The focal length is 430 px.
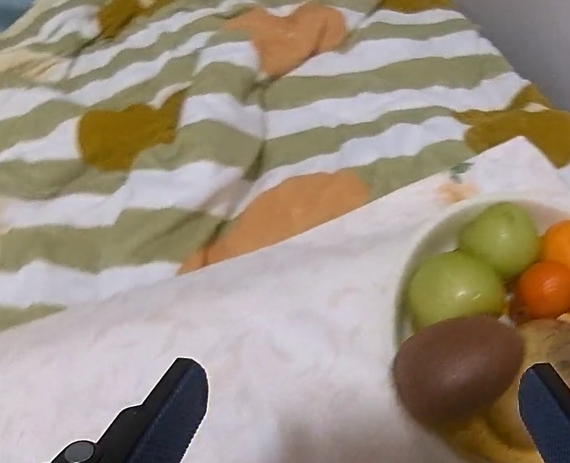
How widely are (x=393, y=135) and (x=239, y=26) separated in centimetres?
37.3

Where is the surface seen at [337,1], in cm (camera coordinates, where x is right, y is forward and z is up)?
(8.9, 78.2, 47.0)

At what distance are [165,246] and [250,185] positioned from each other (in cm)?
14.7

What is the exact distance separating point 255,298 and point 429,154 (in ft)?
1.101

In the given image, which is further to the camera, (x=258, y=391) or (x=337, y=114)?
(x=337, y=114)

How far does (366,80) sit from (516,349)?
0.604 m

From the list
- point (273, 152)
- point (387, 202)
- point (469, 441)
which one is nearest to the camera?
point (469, 441)

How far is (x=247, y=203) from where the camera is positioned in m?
0.527

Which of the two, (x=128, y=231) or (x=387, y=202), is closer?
(x=387, y=202)

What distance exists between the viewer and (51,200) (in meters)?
0.564

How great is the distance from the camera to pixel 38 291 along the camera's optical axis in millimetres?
463

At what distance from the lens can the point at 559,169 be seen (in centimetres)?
44.1

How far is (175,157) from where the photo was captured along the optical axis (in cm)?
51.3

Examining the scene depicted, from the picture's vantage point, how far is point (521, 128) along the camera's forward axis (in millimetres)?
481

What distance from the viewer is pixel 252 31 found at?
694mm

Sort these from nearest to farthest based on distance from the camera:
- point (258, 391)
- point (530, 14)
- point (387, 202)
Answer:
point (258, 391) → point (387, 202) → point (530, 14)

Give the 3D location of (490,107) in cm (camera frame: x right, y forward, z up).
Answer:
(32.7, 62.0, 20.9)

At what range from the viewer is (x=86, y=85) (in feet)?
2.384

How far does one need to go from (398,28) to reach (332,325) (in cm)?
69.9

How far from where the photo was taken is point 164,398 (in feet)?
0.309

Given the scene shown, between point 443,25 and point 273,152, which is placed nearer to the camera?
point 273,152

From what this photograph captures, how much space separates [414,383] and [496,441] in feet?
0.281

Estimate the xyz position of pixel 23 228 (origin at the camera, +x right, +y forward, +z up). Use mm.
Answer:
(-383, 537, 9)
